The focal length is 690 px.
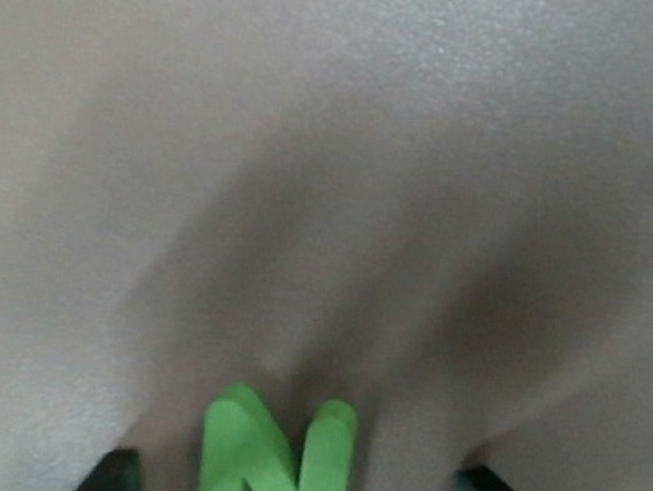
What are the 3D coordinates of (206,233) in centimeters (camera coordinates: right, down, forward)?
(-2.4, -0.3, 13.7)

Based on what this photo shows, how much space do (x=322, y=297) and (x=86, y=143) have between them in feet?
0.18

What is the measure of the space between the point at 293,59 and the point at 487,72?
0.117 feet

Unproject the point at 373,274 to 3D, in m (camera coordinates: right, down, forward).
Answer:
(0.009, 0.005, 0.134)

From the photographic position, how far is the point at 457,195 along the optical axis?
0.13 metres

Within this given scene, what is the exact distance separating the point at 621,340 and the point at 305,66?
0.258 feet

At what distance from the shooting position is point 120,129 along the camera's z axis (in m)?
0.14

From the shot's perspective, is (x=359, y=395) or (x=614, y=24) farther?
(x=359, y=395)

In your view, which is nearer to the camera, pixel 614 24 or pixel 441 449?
pixel 614 24

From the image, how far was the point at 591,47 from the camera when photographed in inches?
4.71

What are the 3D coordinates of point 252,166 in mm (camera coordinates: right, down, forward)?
(-14, -15, 133)

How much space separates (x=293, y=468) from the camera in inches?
5.57

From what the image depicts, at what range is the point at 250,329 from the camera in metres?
0.14

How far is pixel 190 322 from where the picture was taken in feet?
0.46

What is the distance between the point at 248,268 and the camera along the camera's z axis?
13.7cm

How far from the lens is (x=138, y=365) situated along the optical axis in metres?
0.14

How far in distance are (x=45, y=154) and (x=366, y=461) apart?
0.09 metres

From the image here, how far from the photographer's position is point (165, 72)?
0.431 feet

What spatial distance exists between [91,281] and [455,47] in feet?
0.28

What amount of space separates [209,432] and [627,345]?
8.3 centimetres
